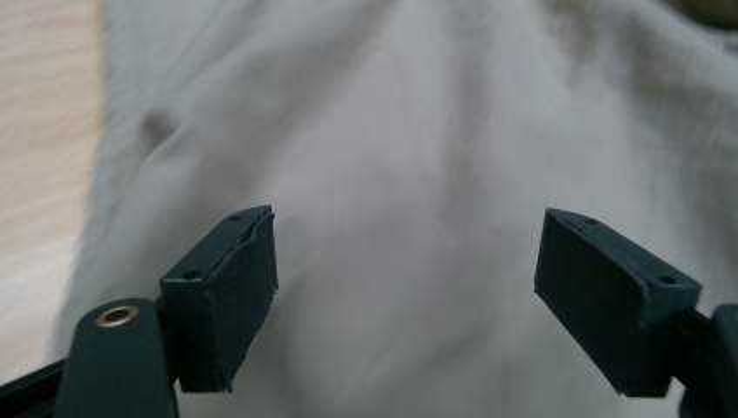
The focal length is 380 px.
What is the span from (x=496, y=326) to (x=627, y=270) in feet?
0.186

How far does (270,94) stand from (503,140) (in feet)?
0.330

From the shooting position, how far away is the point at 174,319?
0.218 feet

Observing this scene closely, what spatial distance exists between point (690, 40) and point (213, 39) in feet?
0.787

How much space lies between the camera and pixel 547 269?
0.093 metres

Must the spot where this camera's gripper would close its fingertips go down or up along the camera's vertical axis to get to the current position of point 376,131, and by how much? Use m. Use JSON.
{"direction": "up", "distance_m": 0.039}

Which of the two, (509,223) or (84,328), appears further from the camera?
(509,223)

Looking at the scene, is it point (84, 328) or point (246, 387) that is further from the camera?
point (246, 387)

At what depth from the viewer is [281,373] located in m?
0.107

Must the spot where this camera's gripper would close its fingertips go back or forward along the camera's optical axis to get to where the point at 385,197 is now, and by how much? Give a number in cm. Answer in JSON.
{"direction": "forward", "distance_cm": 2.5}

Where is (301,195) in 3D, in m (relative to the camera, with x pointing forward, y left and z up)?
(0.136, 0.024, 0.005)

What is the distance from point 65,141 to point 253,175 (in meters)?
0.072

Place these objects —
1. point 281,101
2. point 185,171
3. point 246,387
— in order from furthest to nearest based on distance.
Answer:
point 281,101, point 185,171, point 246,387

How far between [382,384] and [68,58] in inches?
7.25

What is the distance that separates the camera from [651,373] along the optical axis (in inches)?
2.63

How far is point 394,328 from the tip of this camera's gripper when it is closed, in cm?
2.9

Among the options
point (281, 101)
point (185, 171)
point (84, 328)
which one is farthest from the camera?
point (281, 101)

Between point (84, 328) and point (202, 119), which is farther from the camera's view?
point (202, 119)

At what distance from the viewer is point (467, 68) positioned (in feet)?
0.592

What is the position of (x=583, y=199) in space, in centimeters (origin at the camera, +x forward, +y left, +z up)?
(15.1, -8.6, 0.4)

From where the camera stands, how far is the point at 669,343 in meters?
0.065

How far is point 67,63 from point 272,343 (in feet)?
0.497

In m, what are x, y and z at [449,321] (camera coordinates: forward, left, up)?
(0.118, -0.025, -0.035)

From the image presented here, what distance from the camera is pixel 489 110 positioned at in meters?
0.168

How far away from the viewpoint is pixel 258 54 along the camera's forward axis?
171mm

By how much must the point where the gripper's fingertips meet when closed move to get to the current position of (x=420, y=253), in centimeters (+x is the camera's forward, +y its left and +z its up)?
(1.5, -0.8, -0.7)

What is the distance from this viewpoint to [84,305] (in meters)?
0.111
